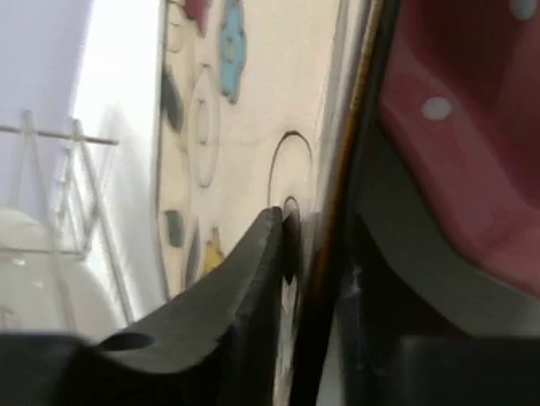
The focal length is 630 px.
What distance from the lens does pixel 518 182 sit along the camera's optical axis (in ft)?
0.394

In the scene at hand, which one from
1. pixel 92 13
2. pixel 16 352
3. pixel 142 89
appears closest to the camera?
pixel 16 352

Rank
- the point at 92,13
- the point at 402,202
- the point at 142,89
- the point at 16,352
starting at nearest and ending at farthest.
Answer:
1. the point at 16,352
2. the point at 402,202
3. the point at 142,89
4. the point at 92,13

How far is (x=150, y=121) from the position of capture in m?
0.344

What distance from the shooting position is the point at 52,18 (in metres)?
0.442

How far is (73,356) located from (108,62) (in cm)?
40.0

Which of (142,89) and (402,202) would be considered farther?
(142,89)

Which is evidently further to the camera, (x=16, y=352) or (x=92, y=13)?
(x=92, y=13)

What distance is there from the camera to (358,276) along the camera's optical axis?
0.102 meters

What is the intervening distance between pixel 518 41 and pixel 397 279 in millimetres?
57

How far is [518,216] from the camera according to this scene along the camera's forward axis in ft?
0.383

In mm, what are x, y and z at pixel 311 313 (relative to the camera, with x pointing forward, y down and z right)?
(119, 20, 8)

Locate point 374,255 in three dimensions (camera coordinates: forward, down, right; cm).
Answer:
(11.4, 0.9, 1.9)

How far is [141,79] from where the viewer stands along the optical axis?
0.358 meters

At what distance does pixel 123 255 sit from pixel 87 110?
12.6 centimetres

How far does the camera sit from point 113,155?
407 mm

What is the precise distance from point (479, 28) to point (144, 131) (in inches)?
9.99

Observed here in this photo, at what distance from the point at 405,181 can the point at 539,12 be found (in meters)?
0.061

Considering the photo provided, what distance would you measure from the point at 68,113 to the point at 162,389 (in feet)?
1.632

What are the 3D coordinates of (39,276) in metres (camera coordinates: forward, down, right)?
(0.325, 0.035, -0.111)

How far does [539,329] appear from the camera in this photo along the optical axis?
0.132 meters

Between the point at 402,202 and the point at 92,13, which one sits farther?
the point at 92,13

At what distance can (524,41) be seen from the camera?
119 mm
